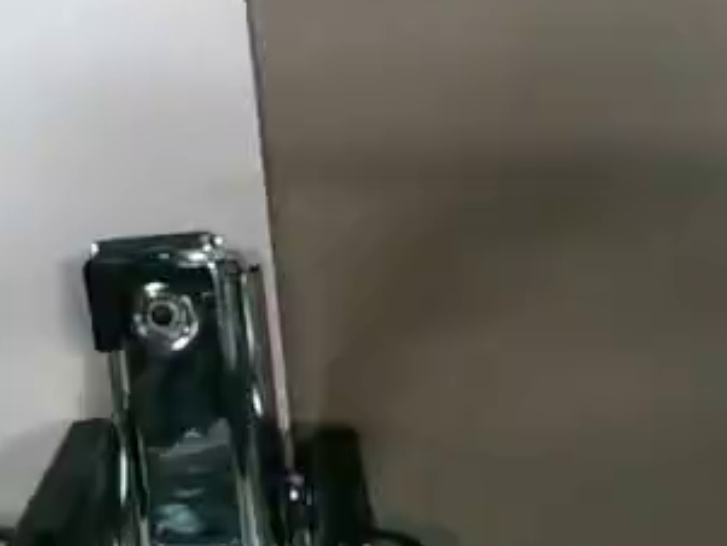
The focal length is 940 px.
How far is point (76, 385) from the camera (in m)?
0.156
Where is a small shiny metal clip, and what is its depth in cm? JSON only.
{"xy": [213, 542], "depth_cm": 14.2}
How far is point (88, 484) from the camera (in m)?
0.128
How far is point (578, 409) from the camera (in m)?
0.155
